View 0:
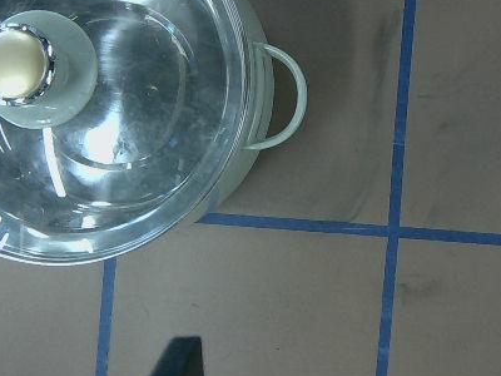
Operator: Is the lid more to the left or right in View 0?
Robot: left
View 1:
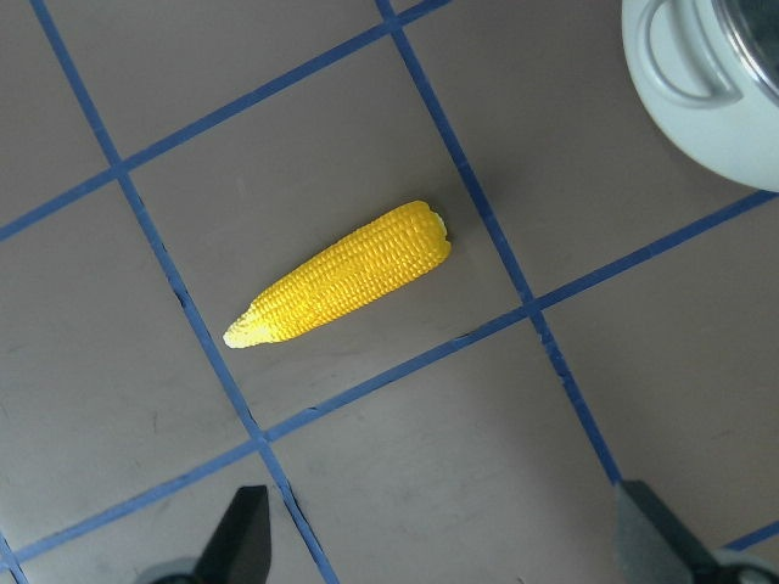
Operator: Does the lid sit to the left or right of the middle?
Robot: right
